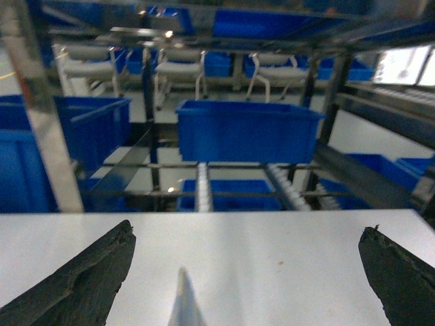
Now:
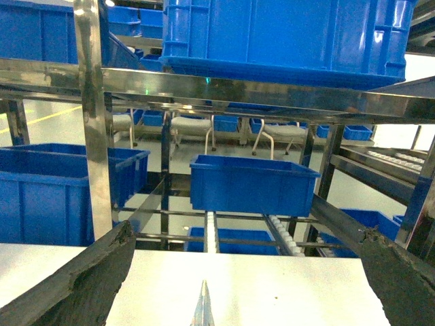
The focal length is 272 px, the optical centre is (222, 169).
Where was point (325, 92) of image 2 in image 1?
out of view
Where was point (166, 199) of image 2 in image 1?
[155, 151]
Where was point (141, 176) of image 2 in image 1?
[123, 127]
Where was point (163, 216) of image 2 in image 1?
[153, 171]
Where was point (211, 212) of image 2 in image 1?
[203, 164]
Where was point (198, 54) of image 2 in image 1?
out of view
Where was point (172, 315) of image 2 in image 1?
[155, 292]
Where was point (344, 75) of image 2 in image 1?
out of view
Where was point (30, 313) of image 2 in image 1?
on the gripper
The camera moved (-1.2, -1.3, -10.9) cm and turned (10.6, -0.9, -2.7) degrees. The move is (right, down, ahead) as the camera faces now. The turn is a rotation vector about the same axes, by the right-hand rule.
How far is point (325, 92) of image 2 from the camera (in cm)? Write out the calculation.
Match in image 1: out of view, so can't triangulate
Estimated depth ~ 44.5 cm
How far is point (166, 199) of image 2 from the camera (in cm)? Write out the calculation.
Match in image 1: (155, 151)
Lens distortion: small
With the camera's turn undone = (155, 151) rotated by (-10.6, 0.9, 2.7) degrees = (159, 198)
Disparity in x = 159 - 166 = -7 px, too small to triangulate
Estimated depth ~ 129.3 cm
